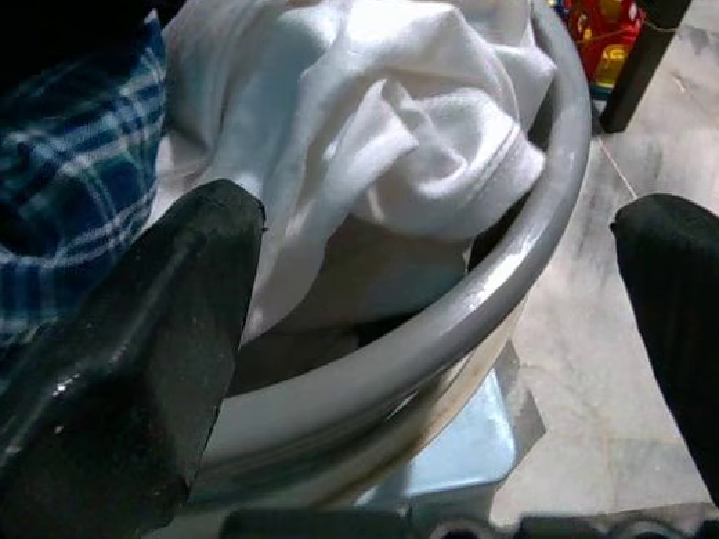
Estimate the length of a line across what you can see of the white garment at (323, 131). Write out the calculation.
Actual size ≈ 13.0 cm
Edge pixels: (169, 159), (547, 91)
Apparent size = √((547 − 169)² + (159 − 91)²) = 384 px
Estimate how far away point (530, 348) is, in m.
0.769
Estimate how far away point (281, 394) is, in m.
0.121
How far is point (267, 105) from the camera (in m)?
0.143
